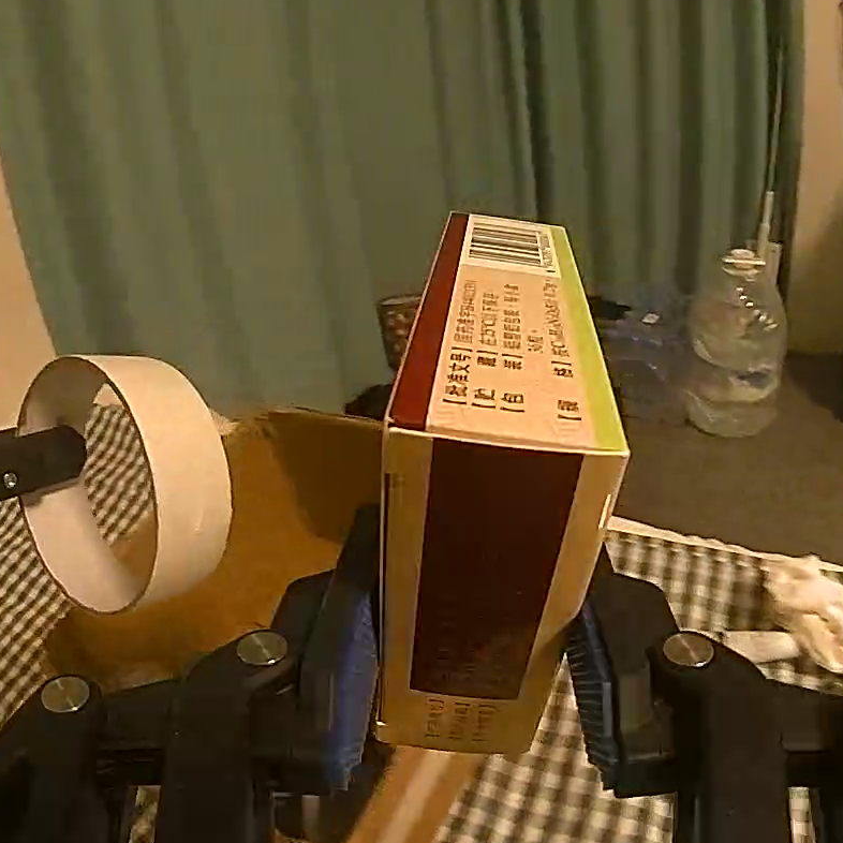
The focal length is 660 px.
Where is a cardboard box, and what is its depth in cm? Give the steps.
Location: (506, 453)
Endpoints: (385, 474), (614, 498)
Size in the image = sqrt((614 - 385)^2 + (498 - 474)^2) = 230 px
Real size: about 3.0 cm
Depth = focal length * real size / size in the image = 660 * 3.0 / 230 = 8.6 cm
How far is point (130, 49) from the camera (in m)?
0.828
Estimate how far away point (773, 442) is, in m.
1.488
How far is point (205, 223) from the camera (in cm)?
105.5
